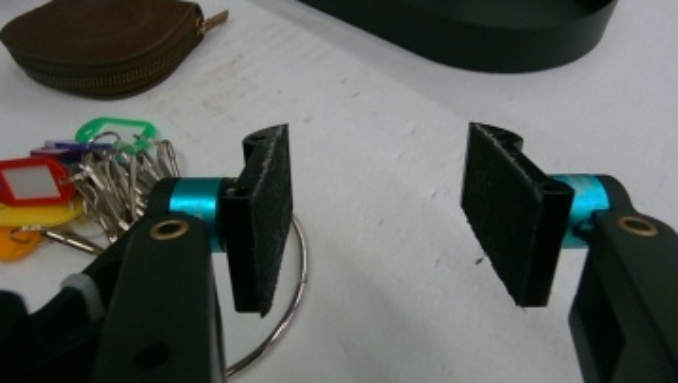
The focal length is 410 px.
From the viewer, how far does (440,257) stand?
0.164 meters

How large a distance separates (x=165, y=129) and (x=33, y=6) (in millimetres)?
218

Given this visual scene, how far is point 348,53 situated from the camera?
0.257 metres

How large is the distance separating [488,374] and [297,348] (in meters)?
0.065

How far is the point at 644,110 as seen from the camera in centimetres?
20.9

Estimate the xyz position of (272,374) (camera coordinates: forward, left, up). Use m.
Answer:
(0.141, 0.022, -0.062)

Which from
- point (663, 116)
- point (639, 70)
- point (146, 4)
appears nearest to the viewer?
point (663, 116)

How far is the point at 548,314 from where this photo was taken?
0.147m

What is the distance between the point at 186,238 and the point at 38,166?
13.5cm

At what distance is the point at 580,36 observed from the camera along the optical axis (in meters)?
0.224

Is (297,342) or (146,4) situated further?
(146,4)

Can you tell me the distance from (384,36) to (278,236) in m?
0.201

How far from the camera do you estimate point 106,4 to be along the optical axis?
0.871ft

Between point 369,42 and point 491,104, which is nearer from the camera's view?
point 491,104

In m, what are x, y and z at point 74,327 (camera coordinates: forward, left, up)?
(0.067, 0.043, -0.022)

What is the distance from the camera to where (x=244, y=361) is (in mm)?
143

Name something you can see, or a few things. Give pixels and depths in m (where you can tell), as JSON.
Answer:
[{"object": "tags", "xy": [27, 199], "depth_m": 0.174}, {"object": "thin ring", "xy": [289, 308]}]

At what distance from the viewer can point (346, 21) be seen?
0.916 feet
